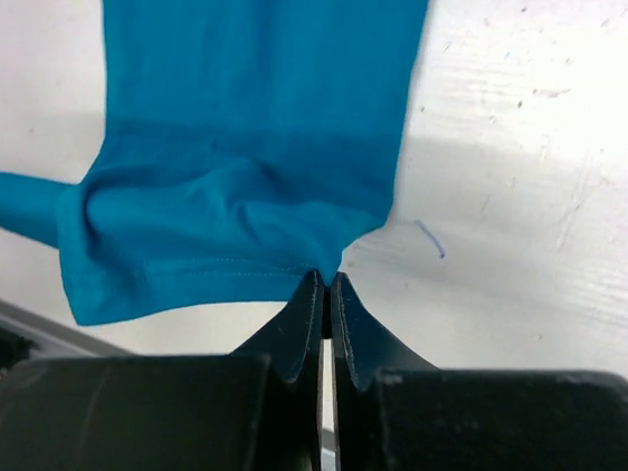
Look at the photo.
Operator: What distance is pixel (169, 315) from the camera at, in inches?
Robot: around 12.2 inches
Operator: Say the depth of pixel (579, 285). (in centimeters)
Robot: around 20.5 centimeters
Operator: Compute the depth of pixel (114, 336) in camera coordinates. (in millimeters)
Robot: around 338 millimeters
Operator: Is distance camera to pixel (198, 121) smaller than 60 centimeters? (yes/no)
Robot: yes
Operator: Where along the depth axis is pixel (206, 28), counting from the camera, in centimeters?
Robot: around 25.7 centimeters
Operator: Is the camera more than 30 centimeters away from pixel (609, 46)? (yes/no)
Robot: no
